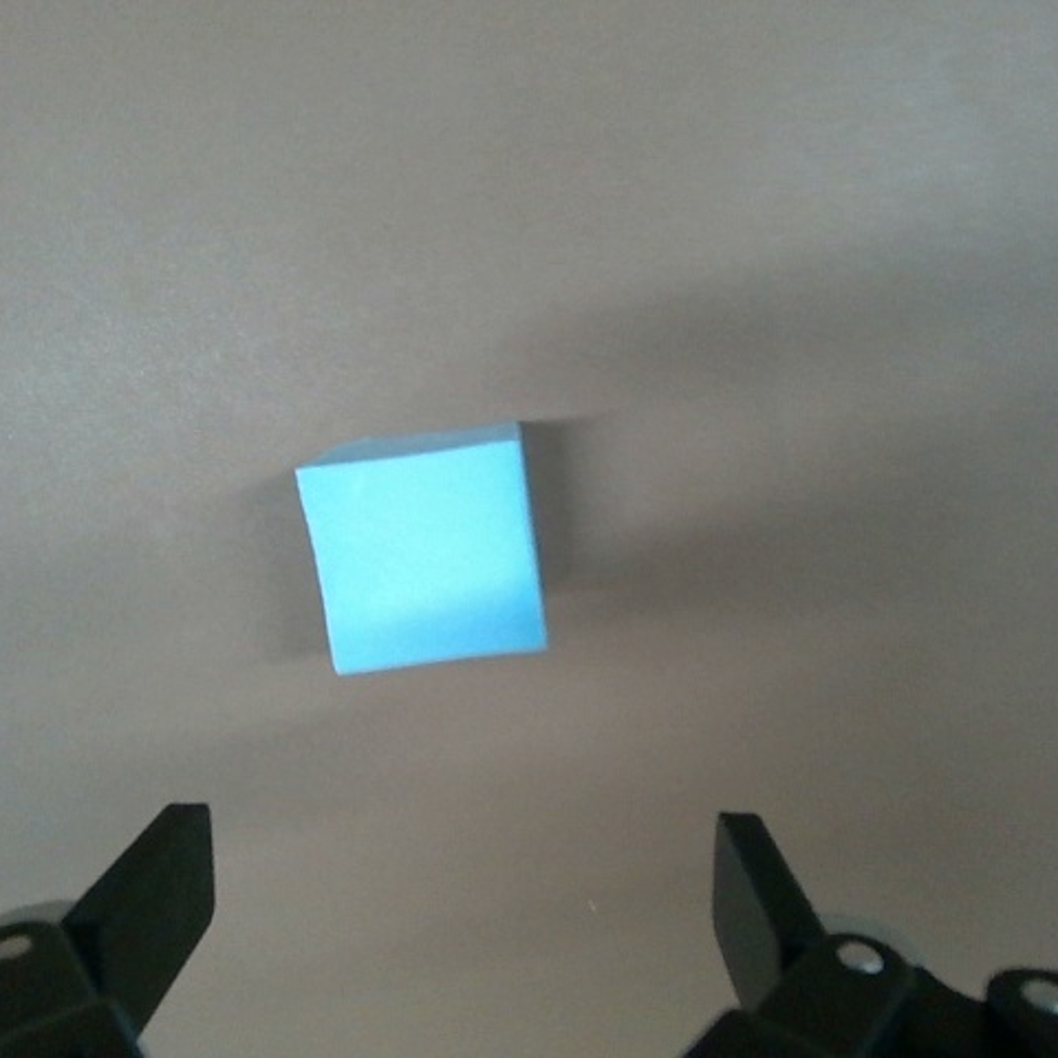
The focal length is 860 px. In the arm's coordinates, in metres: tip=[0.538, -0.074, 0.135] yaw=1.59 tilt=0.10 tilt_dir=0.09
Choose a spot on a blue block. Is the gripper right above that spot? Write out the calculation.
Blue block: pixel (422, 547)
Where the gripper would land: (486, 640)
Gap right in the image ≈ -0.015 m
Gap up in the image ≈ 0.046 m
Image right, in the arm's axes = (cos(yaw), sin(yaw)) = (cos(1.59), sin(1.59)) = (-0.019, 1.000)
Image up, in the arm's axes = (-sin(yaw), cos(yaw)) = (-1.000, -0.019)
Move = gap right · image right + gap up · image up = -0.015 · (-0.019, 1.000) + 0.046 · (-1.000, -0.019) = (-0.046, -0.016) m
New position = tip + move = (0.538, -0.074) + (-0.046, -0.016) = (0.492, -0.090) m
Distance to move = √((-0.046)² + (-0.016)²) = 0.049 m
Lined up (within 0.02 m)? 0.049 ≥ 0.02, so no
